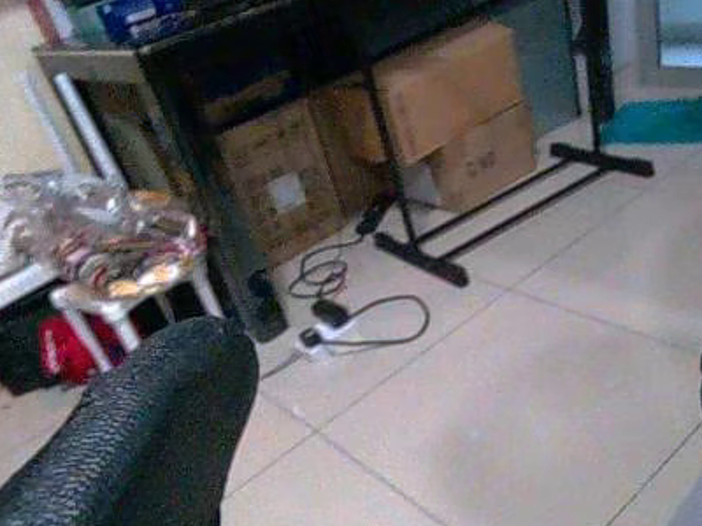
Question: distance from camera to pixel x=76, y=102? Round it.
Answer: around 175 centimeters

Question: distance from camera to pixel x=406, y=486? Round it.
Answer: around 121 centimeters

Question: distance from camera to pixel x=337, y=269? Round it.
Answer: around 196 centimeters

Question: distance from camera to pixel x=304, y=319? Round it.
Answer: around 179 centimeters

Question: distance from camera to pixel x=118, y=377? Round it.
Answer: around 9 centimeters

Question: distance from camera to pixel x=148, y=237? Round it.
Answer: around 155 centimeters

